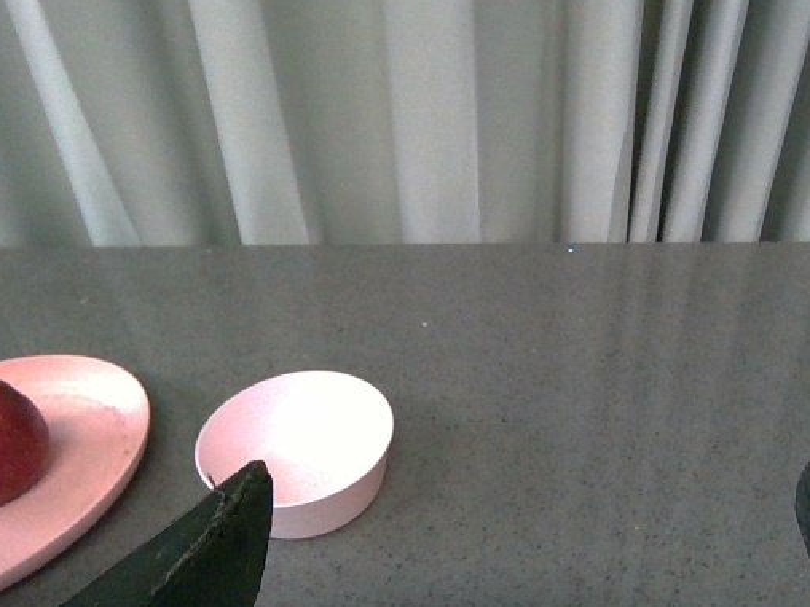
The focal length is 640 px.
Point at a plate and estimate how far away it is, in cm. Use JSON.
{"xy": [93, 405], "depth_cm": 46.9}
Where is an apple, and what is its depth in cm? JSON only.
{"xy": [8, 424], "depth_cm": 38.1}
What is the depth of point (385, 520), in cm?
38.4
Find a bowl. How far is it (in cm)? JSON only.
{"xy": [316, 424], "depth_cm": 44.0}
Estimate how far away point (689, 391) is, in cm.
48.9
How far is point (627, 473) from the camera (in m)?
0.416
